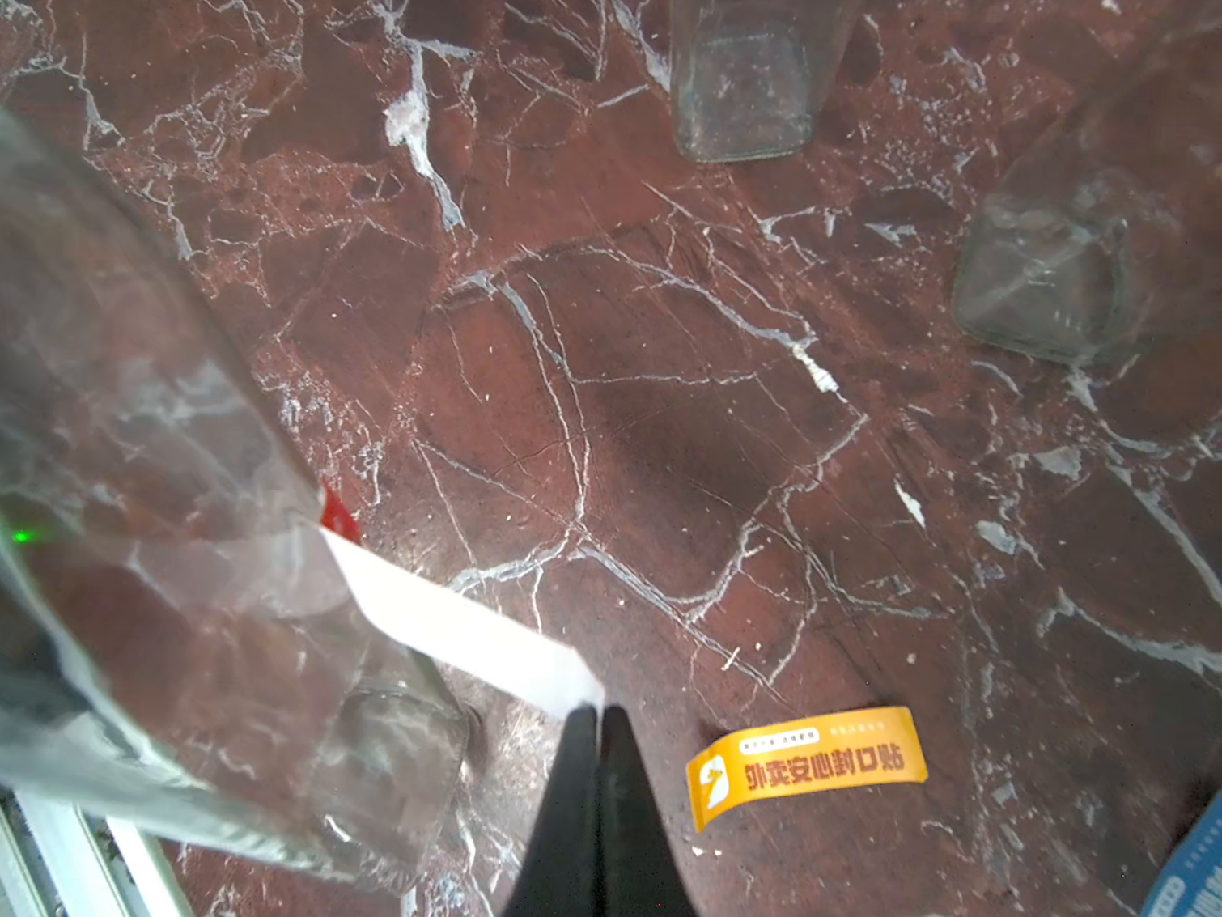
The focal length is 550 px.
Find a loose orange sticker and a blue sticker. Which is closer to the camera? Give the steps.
Loose orange sticker: at (804, 766), depth ≈ 18.3 cm
Blue sticker: at (1217, 861), depth ≈ 16.1 cm
Depths: 16.1 < 18.3
Closer to the camera: blue sticker
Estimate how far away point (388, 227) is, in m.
0.236
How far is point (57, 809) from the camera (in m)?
0.222
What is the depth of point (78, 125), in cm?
27.2
